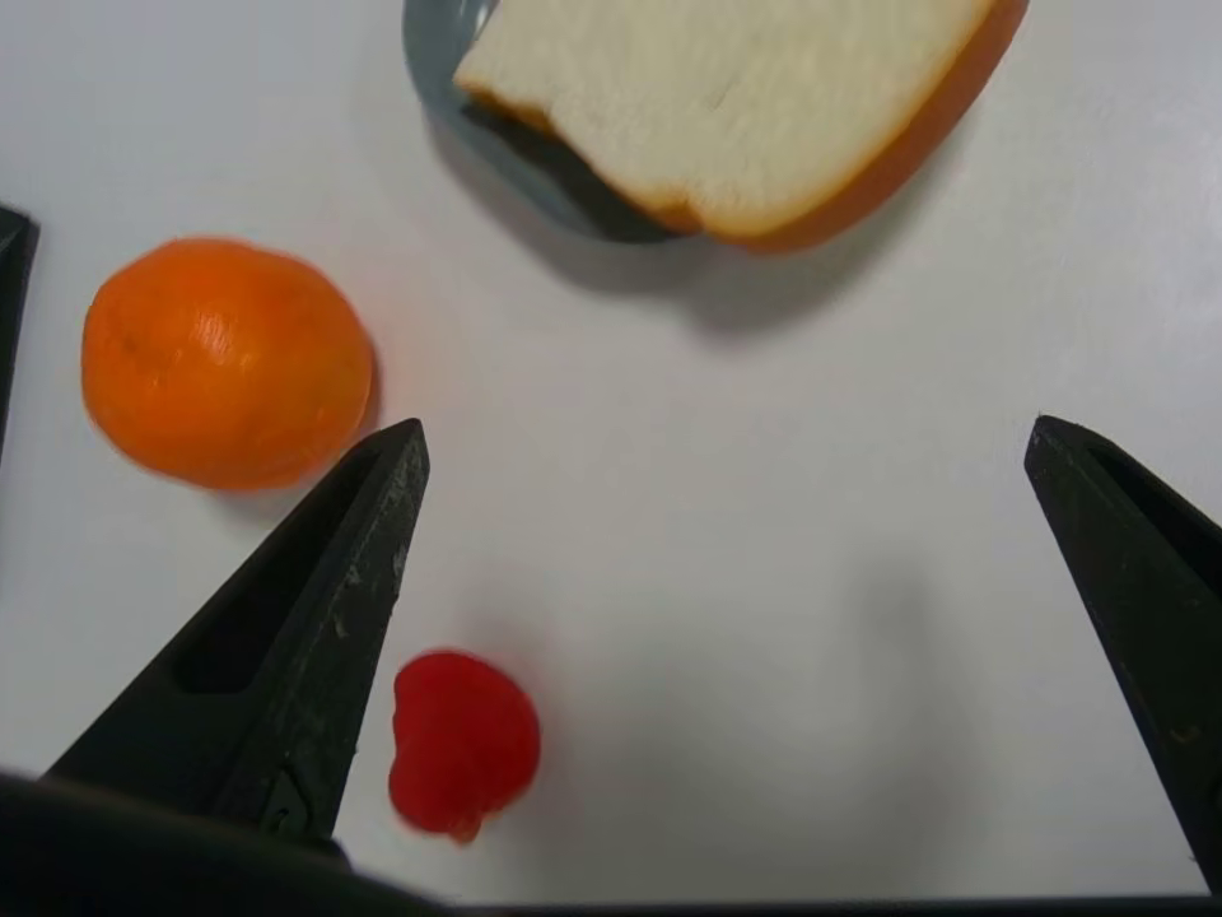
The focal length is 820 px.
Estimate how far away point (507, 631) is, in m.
0.254
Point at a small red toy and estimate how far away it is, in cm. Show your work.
Location: (462, 745)
Edge pixels: (460, 842), (470, 654)
Apparent span = √((470 − 460)² + (842 − 654)²) = 188 px
True span ≈ 5.1 cm
Depth = focal length × true span ÷ apparent span = 820 × 5.1 ÷ 188 = 22.2 cm
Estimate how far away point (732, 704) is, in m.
0.228
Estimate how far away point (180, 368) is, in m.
0.210
